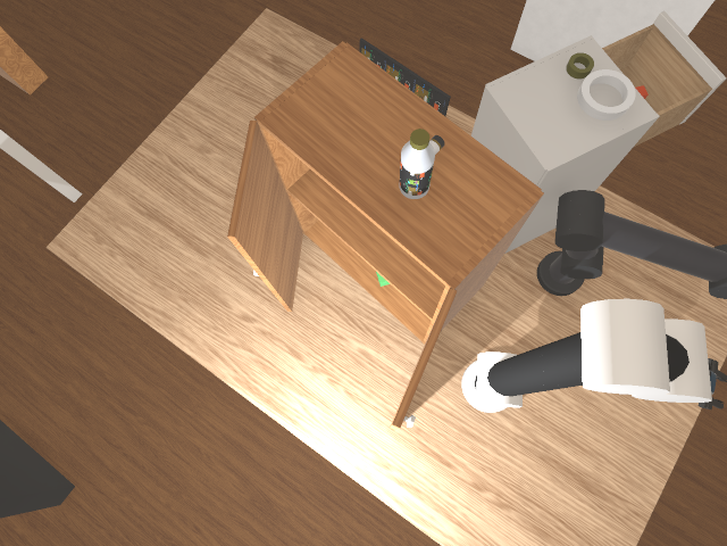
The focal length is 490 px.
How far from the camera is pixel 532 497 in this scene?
1.261 metres

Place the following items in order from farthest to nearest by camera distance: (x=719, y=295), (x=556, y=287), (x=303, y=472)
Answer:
(x=303, y=472), (x=556, y=287), (x=719, y=295)

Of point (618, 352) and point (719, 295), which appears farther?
point (719, 295)

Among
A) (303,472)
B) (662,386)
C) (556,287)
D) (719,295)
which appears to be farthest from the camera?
(303,472)

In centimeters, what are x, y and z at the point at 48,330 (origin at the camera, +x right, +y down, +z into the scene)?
(-141.2, 25.7, 219.7)

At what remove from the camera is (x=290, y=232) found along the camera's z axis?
1333 mm

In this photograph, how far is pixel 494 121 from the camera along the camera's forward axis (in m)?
1.072

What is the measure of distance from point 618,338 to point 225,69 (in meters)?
1.562

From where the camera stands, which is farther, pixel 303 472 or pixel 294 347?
pixel 303 472

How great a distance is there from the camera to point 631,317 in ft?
2.217

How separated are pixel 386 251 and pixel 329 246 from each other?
1.155 feet

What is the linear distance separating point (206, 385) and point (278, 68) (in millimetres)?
1303

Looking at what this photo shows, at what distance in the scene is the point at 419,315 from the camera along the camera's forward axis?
140.4cm

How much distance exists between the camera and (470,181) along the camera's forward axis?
90.4 cm

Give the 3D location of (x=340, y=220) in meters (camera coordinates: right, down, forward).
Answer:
(-0.057, -0.129, 1.199)

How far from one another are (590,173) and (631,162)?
1.445m

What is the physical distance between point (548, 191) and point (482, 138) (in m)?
0.201

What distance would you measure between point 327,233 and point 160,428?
1.196 metres

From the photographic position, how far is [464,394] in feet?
4.389

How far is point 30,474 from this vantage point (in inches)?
72.58

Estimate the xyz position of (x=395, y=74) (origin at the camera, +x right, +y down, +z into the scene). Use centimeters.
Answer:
(9.7, -59.7, 147.6)

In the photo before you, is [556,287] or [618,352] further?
[556,287]

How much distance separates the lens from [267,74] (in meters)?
1.709
